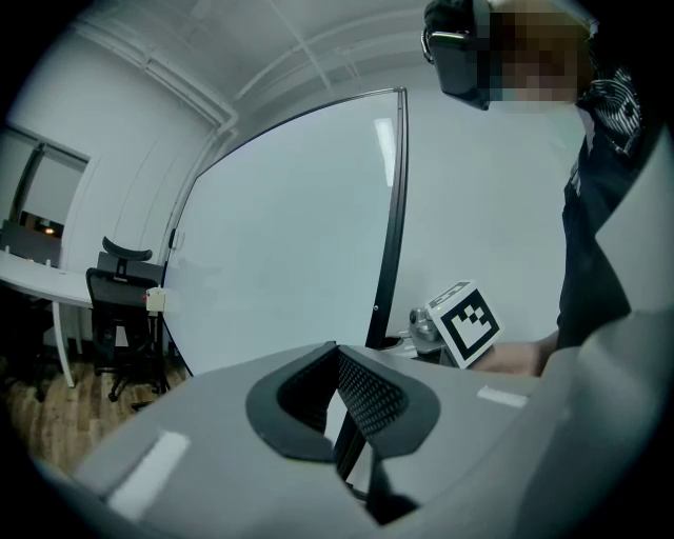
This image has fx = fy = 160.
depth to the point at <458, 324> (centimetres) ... 13.5
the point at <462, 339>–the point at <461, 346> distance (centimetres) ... 0.8
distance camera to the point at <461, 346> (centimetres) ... 12.9
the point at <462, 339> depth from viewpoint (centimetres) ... 13.1
